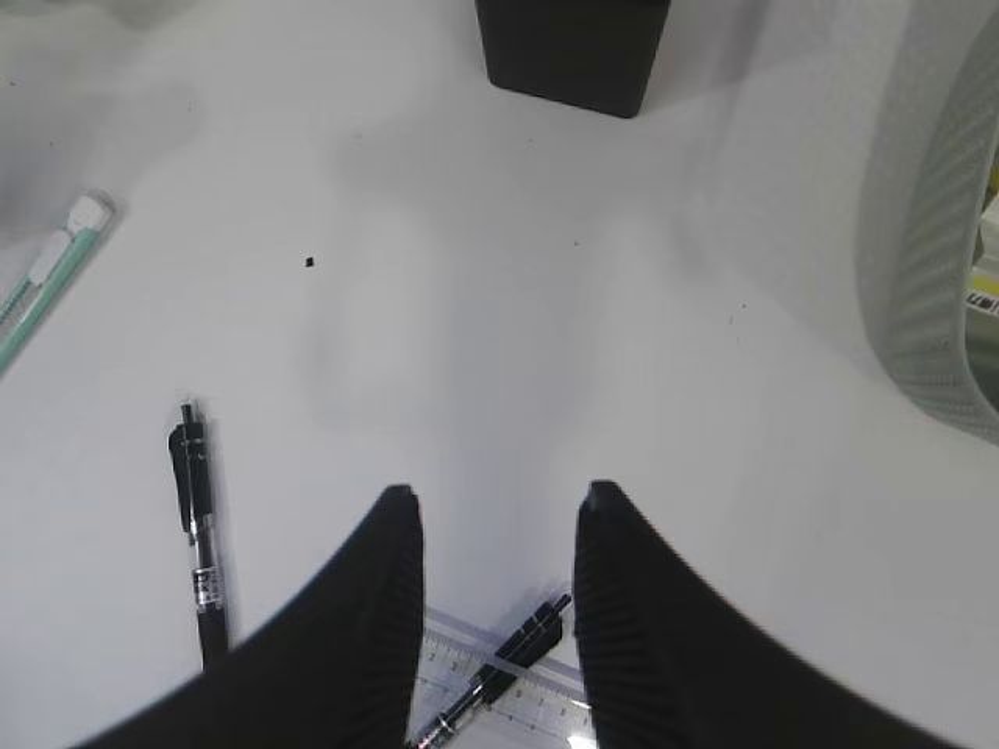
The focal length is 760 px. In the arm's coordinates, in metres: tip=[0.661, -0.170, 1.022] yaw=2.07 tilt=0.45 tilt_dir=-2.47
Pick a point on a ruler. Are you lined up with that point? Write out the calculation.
Ruler: pixel (515, 687)
Where the gripper would land: (526, 406)
Gap right in the picture ≈ -0.005 m
Gap up in the picture ≈ -0.122 m
Picture right, in the arm's axes = (cos(yaw), sin(yaw)) = (cos(2.07), sin(2.07)) = (-0.479, 0.878)
Picture up, in the arm's axes = (-sin(yaw), cos(yaw)) = (-0.878, -0.479)
Move = gap right × picture right + gap up × picture up = -0.005 × (-0.479, 0.878) + (-0.122) × (-0.878, -0.479) = (0.110, 0.054) m
New position = tip + move = (0.661, -0.170) + (0.110, 0.054) = (0.771, -0.116) m
Distance to move = √(0.110² + 0.054²) = 0.123 m
Lined up (within 0.02 m)? 0.123 ≥ 0.02, so no
